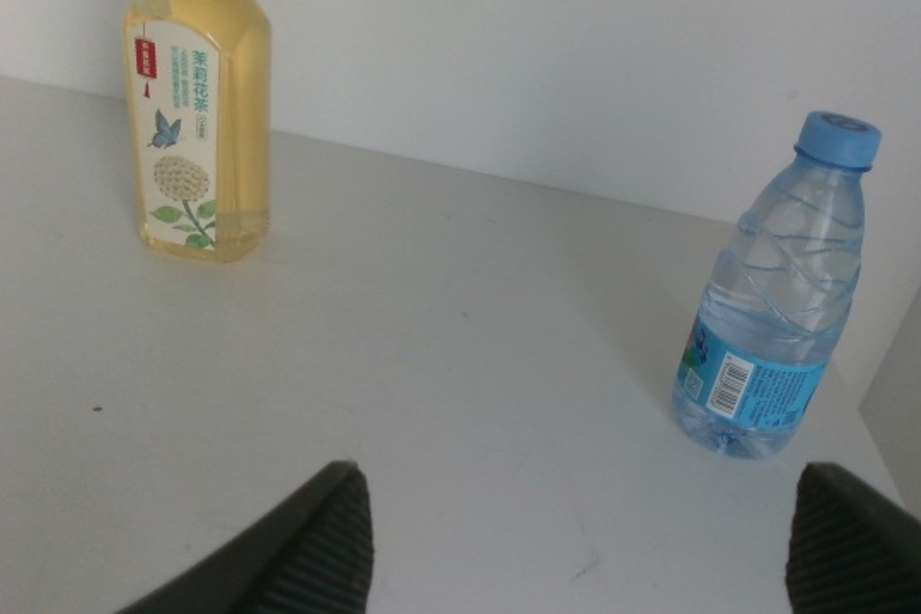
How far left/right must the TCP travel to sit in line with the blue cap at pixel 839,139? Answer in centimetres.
11.3 centimetres to the right
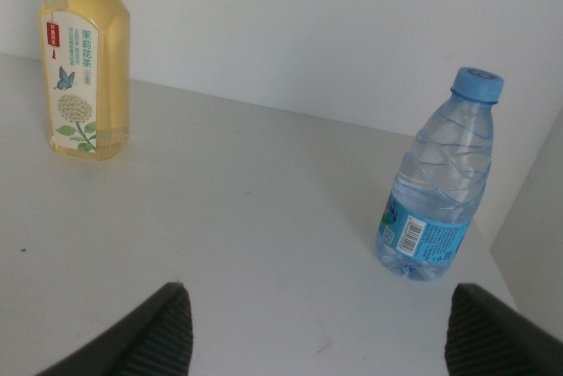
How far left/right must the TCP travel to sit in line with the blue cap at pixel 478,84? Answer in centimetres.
11.2 centimetres to the right
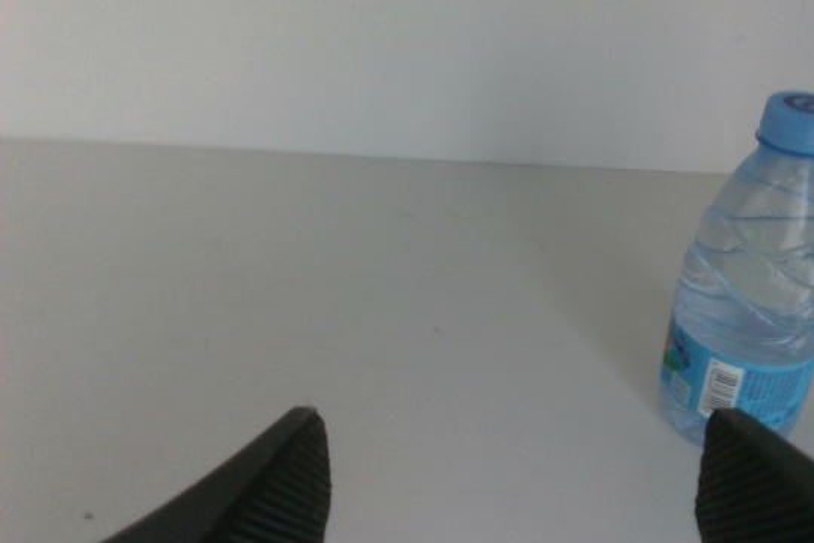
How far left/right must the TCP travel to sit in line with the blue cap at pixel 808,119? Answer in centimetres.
11.1 centimetres to the right
